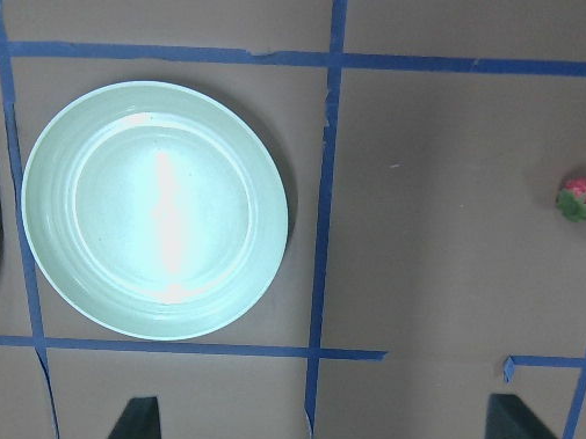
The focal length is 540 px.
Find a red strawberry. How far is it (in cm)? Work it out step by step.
Location: (581, 197)
Opposite edges: (581, 177), (581, 220)
Size in pixels = 220 - 177 = 43 px
Actual size ≈ 3.1 cm
Depth = focal length * actual size / size in pixels = 540 * 3.1 / 43 = 38.9 cm
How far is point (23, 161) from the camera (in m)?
0.414
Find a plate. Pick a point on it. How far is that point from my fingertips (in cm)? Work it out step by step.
Where the fingertips would meet: pixel (321, 407), depth ≈ 15.9 cm
Plate: pixel (153, 202), depth ≈ 41.7 cm
Forward = object depth - fingertip depth = 41.7 - 15.9 = 25.8 cm
Right of the fingertips ≈ -11.1 cm
Down from the fingertips ≈ -9.6 cm
Distance = sqrt(forward^2 + right^2 + down^2) = sqrt(25.8^2 + (-11.1)^2 + (-9.6)^2) = 29.7 cm
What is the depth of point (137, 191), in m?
0.414
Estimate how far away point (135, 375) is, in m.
0.480
